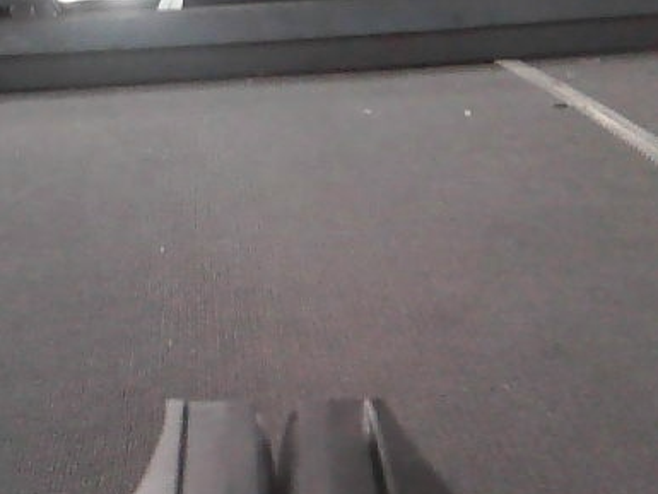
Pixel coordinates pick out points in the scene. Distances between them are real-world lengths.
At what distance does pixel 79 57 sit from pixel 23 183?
318mm

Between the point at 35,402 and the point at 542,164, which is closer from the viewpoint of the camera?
the point at 35,402

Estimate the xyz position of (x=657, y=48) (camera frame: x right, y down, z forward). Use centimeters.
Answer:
(38.7, -23.6, 102.8)

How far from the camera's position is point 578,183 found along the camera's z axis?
2.098 ft

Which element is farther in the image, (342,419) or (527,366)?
(527,366)

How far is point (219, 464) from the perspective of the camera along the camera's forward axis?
0.310 ft

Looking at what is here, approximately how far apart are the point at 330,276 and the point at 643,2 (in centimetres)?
67.6

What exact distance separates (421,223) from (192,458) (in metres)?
0.491

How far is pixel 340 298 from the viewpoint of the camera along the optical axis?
483mm

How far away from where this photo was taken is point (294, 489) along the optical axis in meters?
0.093

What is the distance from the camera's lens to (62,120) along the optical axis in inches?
32.62

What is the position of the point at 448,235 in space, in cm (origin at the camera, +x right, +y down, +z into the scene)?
(7.8, -0.8, 56.1)

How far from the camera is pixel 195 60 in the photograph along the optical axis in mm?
960

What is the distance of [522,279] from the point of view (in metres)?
0.500

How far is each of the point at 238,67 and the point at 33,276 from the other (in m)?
0.514

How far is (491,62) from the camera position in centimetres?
100.7

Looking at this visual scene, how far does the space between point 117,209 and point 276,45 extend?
0.420 meters

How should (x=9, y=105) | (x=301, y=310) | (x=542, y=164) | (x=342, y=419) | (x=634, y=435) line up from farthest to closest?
(x=9, y=105), (x=542, y=164), (x=301, y=310), (x=634, y=435), (x=342, y=419)

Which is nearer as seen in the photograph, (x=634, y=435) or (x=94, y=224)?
(x=634, y=435)

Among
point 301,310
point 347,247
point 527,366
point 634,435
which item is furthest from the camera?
point 347,247

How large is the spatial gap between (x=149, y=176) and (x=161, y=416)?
13.08 inches

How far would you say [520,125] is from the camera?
77.5 cm

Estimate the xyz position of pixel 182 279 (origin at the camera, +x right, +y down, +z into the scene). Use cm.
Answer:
(-9.0, 2.0, 50.9)
